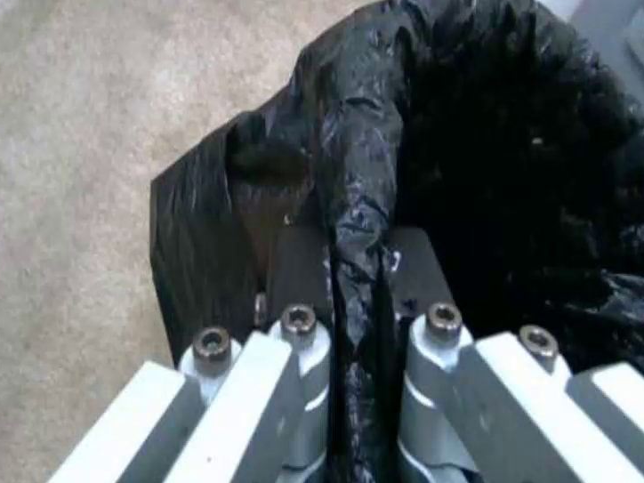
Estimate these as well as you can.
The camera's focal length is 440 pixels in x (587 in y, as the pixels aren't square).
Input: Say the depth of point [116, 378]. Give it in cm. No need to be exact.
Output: roughly 39 cm
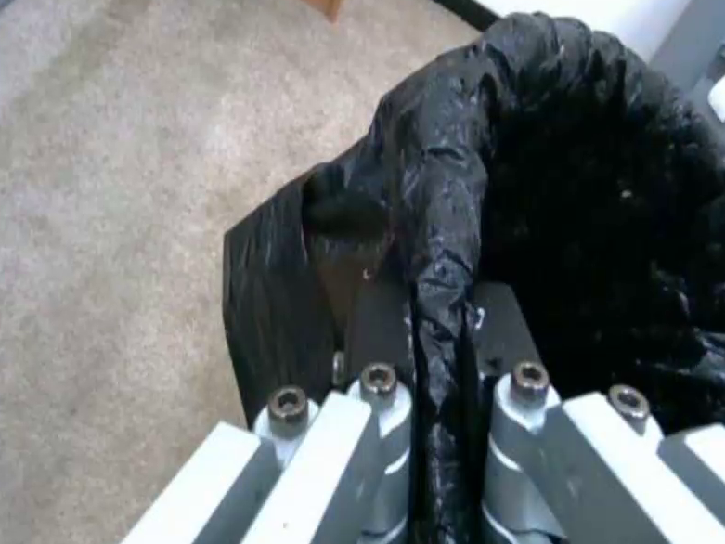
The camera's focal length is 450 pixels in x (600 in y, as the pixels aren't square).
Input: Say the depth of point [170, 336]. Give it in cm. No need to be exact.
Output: roughly 46 cm
